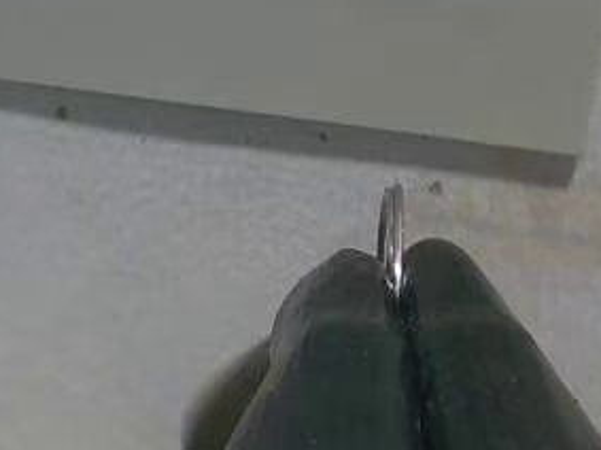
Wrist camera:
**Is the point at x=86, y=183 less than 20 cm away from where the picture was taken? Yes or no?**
No

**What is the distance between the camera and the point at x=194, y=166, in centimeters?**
Looks like 25 cm.

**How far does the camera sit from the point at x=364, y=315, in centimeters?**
I'd say 8 cm.

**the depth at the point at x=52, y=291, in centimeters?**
Roughly 29 cm from the viewpoint.

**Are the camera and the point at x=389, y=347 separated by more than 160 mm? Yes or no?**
No

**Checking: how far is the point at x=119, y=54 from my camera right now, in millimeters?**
242 mm.

